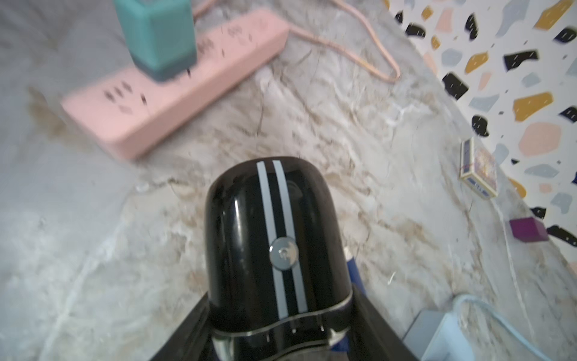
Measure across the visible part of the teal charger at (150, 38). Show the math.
Physical span: about 4.7 cm
Opposite edges: (126, 42), (194, 33)
Span in the image = sqrt((194 - 126)^2 + (42 - 33)^2) = 69 px
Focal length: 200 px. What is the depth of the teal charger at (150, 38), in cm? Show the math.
Distance = focal length * physical span / span in the image = 200 * 4.7 / 69 = 13.6 cm
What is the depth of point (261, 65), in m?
0.25
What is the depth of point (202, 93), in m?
0.18
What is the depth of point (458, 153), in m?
0.36
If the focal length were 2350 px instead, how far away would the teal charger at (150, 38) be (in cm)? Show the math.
Distance = focal length * physical span / span in the image = 2350 * 4.7 / 69 = 160.1 cm
